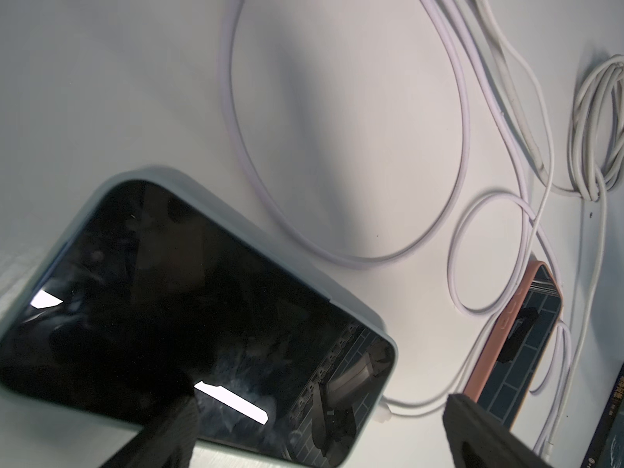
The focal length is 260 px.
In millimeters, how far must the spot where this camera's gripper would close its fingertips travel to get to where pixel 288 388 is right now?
31

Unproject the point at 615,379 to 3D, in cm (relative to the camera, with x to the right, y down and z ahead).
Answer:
(48.0, 21.4, 38.3)

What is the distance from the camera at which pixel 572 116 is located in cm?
23.2

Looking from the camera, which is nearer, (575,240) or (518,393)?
(518,393)

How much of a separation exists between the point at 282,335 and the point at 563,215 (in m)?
0.292

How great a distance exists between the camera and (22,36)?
0.078 m

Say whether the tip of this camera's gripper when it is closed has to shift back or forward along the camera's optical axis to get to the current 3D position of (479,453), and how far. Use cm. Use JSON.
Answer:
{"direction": "back", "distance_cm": 2.6}

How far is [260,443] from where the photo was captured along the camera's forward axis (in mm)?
114

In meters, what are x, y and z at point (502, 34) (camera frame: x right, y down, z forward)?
(0.126, -0.123, 0.172)

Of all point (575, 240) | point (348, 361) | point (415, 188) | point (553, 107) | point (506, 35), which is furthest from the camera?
point (575, 240)

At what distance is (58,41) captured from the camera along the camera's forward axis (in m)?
0.081

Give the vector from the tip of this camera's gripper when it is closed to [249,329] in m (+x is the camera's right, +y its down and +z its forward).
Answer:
(-0.030, -0.017, 0.015)

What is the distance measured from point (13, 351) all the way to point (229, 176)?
0.080 meters

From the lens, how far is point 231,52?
0.101 m

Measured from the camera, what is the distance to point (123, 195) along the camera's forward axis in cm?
8.7

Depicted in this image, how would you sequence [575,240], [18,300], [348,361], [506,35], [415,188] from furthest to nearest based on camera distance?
[575,240]
[506,35]
[415,188]
[348,361]
[18,300]

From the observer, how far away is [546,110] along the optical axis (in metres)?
0.200

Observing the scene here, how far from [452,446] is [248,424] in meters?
0.080

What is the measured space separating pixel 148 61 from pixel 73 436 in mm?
120

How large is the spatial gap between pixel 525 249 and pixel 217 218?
24.3cm

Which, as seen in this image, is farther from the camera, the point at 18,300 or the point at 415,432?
the point at 415,432

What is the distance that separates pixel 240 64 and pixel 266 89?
0.039ft

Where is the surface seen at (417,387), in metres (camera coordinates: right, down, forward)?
(0.068, 0.093, 0.163)

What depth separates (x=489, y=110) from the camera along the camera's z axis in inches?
6.95

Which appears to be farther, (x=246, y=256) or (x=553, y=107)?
(x=553, y=107)

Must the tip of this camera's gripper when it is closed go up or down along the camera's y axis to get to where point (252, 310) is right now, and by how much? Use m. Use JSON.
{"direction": "up", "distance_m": 0.024}

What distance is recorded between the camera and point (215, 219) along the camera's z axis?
0.336ft
